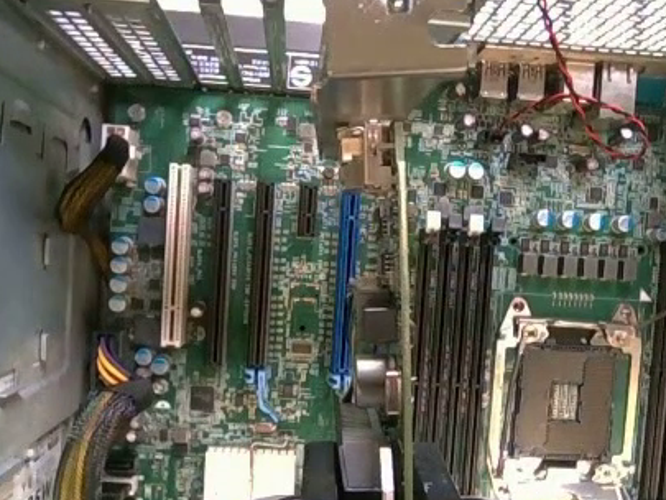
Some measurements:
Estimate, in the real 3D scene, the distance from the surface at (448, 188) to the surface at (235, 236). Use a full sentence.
Taking depth into account, the surface at (448, 188) and the surface at (235, 236) are 10.7 centimeters apart.
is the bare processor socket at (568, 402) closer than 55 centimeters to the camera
Yep
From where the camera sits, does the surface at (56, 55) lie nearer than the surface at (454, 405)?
Yep
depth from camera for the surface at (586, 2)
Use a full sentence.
In this image, the depth of the surface at (586, 2) is roughly 23.2 centimeters.
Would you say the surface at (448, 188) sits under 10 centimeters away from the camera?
Nope
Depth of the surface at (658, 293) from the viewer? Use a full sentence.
From the lens, the surface at (658, 293) is about 32.8 centimeters away.
